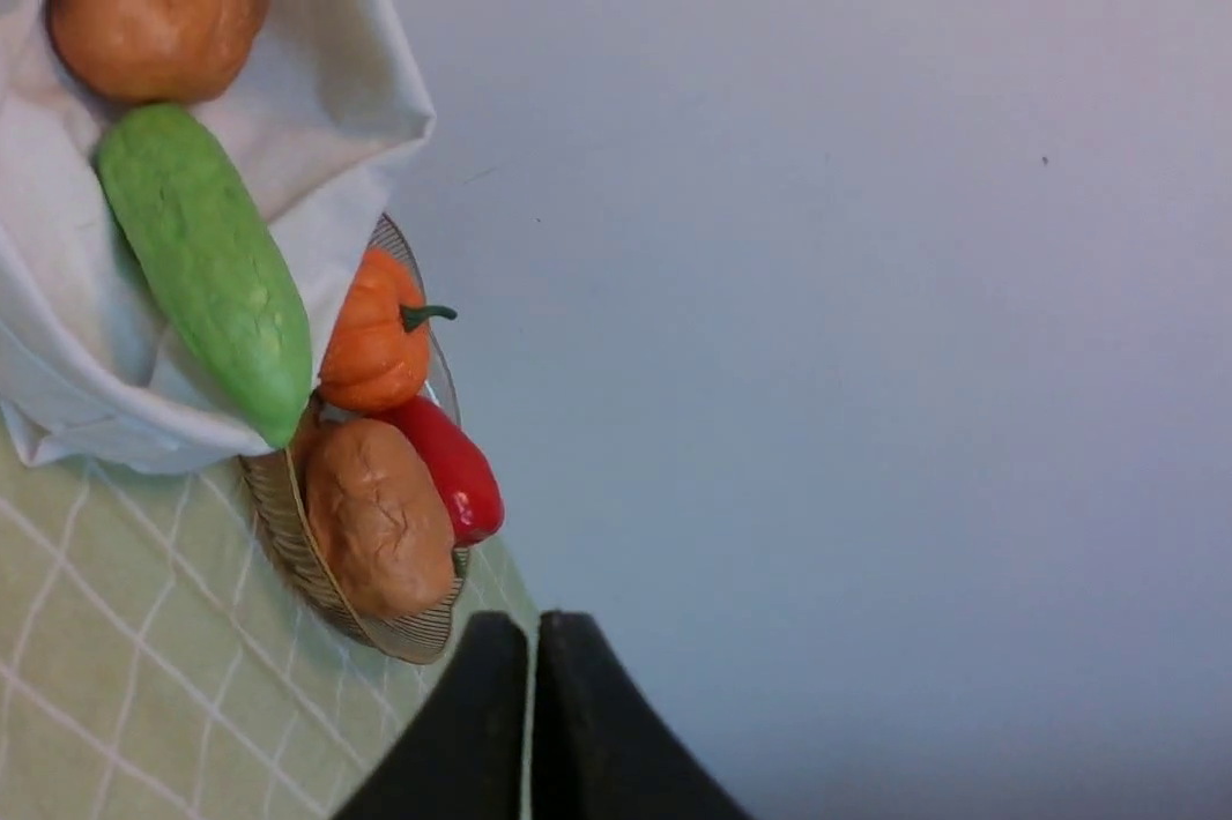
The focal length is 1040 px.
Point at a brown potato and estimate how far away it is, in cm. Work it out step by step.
Location: (155, 44)
Endpoints: (57, 53), (247, 53)
Size in the image = 247 - 57 = 190 px
True size ≈ 6.2 cm
Depth = focal length × true size / size in the image = 1040 × 6.2 / 190 = 33.9 cm
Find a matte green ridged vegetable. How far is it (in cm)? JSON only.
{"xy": [205, 262], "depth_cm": 33.3}
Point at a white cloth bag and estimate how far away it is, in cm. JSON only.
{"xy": [1, 276], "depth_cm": 25.4}
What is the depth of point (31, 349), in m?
0.271
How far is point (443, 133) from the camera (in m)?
0.599
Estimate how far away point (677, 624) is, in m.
0.891
